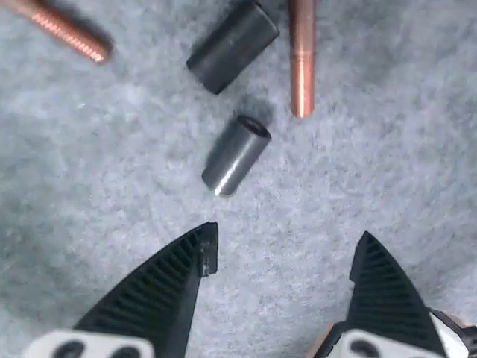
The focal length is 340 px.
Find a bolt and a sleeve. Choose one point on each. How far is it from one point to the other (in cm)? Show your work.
Bolt: pixel (302, 56), depth ≈ 13.2 cm
Sleeve: pixel (237, 154), depth ≈ 14.5 cm
Difference across the image ≈ 4.6 cm
Depth difference = 14.5 - 13.2 = 1.3 cm
Total distance = √(difference across the image² + depth difference²) = √(4.6² + 1.3²) = 4.8 cm
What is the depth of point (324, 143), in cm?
16.4
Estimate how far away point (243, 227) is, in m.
0.187
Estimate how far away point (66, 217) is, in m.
0.173
